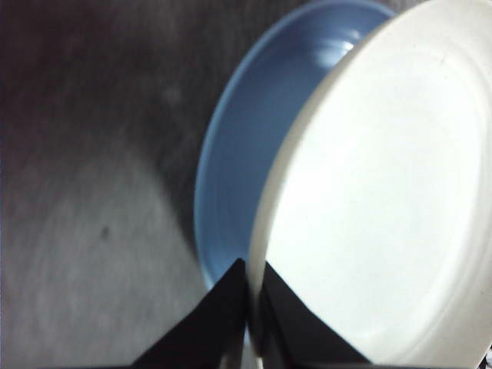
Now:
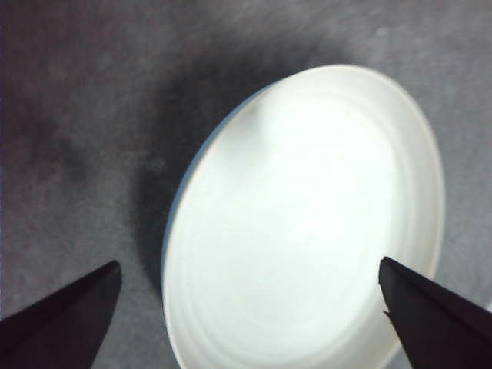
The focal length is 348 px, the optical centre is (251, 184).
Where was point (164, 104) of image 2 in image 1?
[186, 28]
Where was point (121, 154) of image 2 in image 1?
[137, 75]
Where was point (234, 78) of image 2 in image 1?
[258, 14]
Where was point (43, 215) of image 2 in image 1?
[46, 130]
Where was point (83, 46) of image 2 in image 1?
out of view
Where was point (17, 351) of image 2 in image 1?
on the gripper
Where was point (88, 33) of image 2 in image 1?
out of view
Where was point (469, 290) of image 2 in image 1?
hidden
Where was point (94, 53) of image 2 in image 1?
out of view
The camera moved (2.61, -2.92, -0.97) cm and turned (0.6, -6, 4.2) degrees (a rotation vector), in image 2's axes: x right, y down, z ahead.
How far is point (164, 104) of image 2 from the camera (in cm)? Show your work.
In image 1: (186, 28)
Lens distortion: small
Corrected for the turn = (186, 28) rotated by (-0.6, 6, -4.2) degrees = (212, 38)
Disparity in y = 38 - 104 = -66 px
Pixels from centre = 38 - 184 = -146 px
Depth = (focal length · move down - pixels from centre · move ahead) / disparity = (348 · (-2.92) - (-146) · (-0.97)) / (-66) = (-1016.16 - 141.62) / (-66) = -1157.78 / (-66) = 17.5 cm
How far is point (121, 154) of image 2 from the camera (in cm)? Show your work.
In image 1: (137, 75)
Lens distortion: small
Corrected for the turn = (137, 75) rotated by (-0.6, 6, -4.2) degrees = (169, 89)
Disparity in y = 89 - 154 = -65 px
Pixels from centre = 89 - 184 = -95 px
Depth = (focal length · move down - pixels from centre · move ahead) / disparity = (348 · (-2.92) - (-95) · (-0.97)) / (-65) = (-1016.16 - 92.15) / (-65) = -1108.31 / (-65) = 17.1 cm
